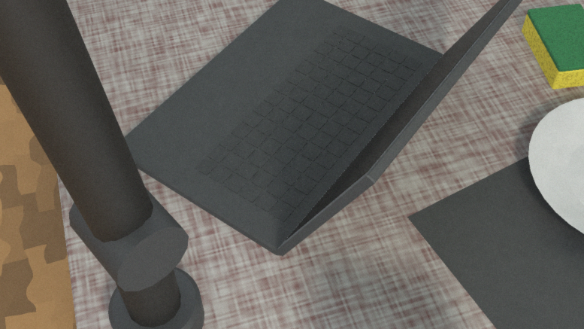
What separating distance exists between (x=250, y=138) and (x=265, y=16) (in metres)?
0.192

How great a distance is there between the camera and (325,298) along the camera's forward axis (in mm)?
643

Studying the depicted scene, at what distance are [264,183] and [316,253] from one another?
0.292ft

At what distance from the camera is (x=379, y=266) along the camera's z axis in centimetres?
66.2

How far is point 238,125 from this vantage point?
0.754 m

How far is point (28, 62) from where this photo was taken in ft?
1.130

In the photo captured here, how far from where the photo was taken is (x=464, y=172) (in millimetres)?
728

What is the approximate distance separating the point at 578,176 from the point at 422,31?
0.258 m

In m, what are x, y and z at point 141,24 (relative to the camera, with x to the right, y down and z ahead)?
(-0.183, -0.170, 0.874)

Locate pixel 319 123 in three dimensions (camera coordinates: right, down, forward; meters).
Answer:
(0.028, -0.043, 0.755)

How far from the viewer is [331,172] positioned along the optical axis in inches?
28.18

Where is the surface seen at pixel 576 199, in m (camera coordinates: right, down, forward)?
(0.277, 0.034, 0.699)

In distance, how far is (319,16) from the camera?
861mm

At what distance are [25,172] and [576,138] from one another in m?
1.412

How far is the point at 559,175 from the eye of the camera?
0.714 m

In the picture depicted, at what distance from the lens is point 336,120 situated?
0.756m
